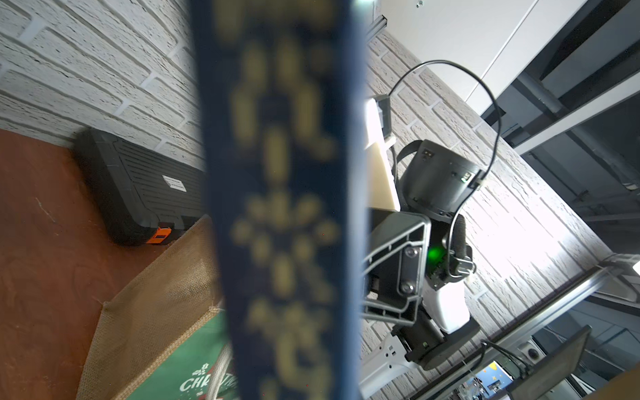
Pick the nearer of the spot at pixel (168, 53) and the spot at pixel (158, 362).
Answer:
the spot at pixel (158, 362)
In this photo, does the spot at pixel (377, 379) lie less than 30 cm from the point the shot was taken from? (yes/no)
Answer:
no
For this photo, is the spot at pixel (129, 126) or the spot at pixel (91, 158) closer to the camera?
Answer:
the spot at pixel (91, 158)
So how much further back is the spot at pixel (391, 79) than the spot at pixel (540, 296), then?
Answer:
17.9 cm
how far the spot at pixel (391, 79) from the spot at pixel (540, 296)
Answer:
81.5 cm
So how far is the spot at pixel (129, 126) from the spot at pixel (91, 158)?
Answer:
13.9 cm
